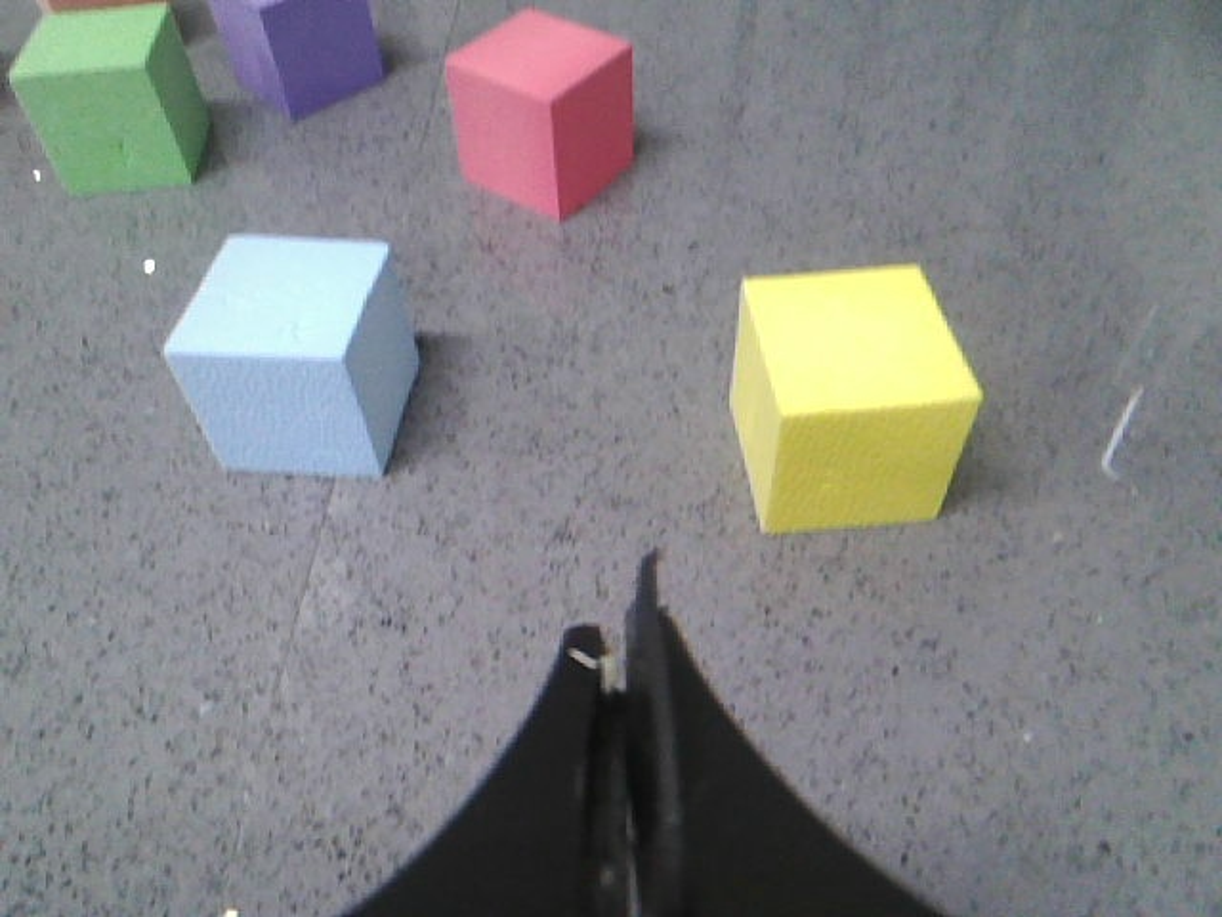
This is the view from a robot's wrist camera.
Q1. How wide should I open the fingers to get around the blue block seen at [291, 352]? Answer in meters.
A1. 0.092

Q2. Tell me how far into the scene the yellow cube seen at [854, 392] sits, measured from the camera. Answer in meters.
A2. 0.278

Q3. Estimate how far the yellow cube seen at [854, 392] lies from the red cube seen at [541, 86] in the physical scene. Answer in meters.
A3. 0.211

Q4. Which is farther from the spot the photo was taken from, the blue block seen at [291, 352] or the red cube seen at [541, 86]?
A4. red cube

